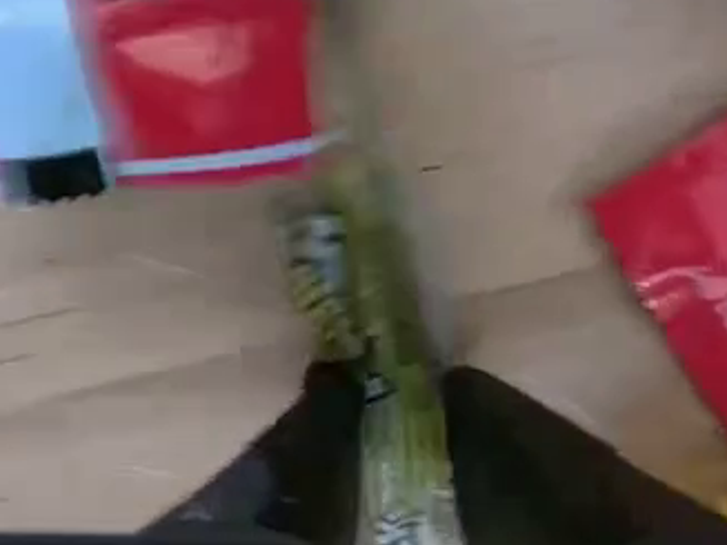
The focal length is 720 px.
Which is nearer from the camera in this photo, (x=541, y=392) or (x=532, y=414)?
(x=532, y=414)

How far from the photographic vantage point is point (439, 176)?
0.321ft

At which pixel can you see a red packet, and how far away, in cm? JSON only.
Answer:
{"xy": [112, 45], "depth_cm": 7.5}

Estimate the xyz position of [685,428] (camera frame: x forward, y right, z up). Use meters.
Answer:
(0.111, 0.048, -0.023)

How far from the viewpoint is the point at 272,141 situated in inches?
3.20

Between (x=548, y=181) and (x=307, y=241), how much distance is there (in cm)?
3.3

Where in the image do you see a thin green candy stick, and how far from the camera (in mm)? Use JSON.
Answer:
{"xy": [356, 279], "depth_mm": 100}

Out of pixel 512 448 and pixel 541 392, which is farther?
pixel 541 392

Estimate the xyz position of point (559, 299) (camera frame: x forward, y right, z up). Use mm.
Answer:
(104, 27, -4)

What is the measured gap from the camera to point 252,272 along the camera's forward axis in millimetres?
103

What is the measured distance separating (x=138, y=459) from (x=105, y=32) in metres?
0.071

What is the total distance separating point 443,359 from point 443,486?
2.1 cm

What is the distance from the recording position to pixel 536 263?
102 mm

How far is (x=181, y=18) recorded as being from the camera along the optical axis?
2.92 inches

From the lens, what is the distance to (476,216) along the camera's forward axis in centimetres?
10.0

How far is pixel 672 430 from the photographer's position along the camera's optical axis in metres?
0.112

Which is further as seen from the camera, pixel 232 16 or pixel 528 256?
pixel 528 256

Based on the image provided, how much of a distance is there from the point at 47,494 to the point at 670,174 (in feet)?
0.356

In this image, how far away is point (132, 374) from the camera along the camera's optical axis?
0.110 m
